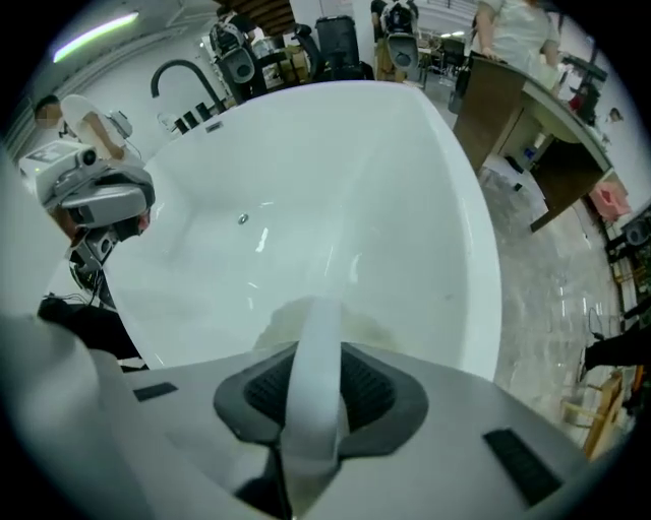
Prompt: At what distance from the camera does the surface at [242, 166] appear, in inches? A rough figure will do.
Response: 23 in

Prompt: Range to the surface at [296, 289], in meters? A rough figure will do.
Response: 0.57 m

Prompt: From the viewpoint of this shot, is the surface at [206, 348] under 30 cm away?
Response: nope

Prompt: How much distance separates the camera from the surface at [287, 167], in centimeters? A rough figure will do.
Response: 55 cm

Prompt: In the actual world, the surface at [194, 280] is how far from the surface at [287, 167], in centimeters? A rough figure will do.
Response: 72 cm

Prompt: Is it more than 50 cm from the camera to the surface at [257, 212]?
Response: yep

